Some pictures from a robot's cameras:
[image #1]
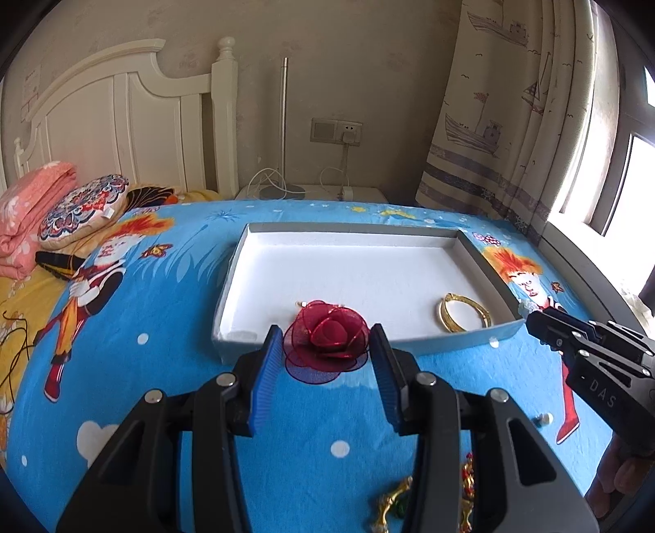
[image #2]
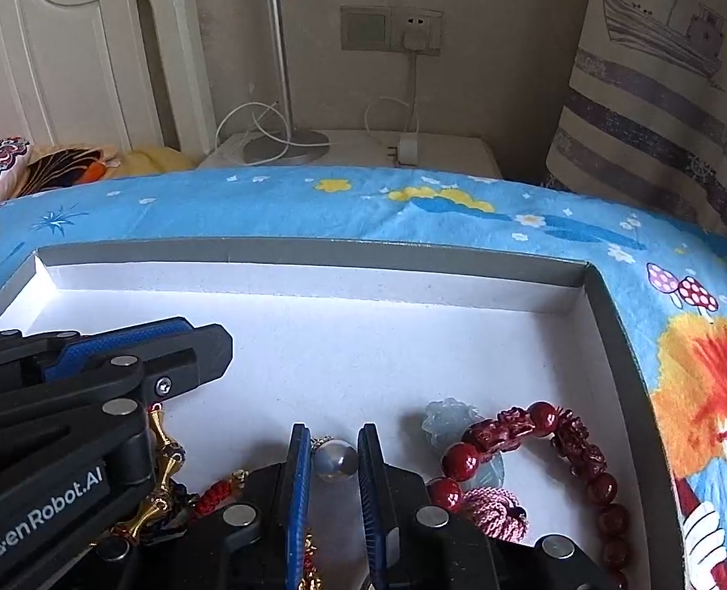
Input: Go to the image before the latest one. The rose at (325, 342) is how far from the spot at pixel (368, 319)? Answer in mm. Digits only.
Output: 128
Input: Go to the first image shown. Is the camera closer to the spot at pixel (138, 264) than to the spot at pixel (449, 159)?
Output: yes
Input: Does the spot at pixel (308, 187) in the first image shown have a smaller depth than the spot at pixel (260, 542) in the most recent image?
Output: no
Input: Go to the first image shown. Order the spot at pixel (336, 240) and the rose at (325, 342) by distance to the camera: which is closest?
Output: rose at (325, 342)
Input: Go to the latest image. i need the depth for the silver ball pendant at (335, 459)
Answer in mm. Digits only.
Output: 115
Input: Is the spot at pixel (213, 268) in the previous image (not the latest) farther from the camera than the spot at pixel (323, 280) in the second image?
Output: yes
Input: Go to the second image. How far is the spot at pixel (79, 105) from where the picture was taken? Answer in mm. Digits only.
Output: 681
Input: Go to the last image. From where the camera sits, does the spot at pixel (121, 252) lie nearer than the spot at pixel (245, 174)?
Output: yes
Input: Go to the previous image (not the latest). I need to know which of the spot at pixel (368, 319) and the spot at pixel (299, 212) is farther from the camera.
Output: spot at pixel (299, 212)
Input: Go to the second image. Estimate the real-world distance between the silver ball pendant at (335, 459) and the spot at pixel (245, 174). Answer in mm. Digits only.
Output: 228
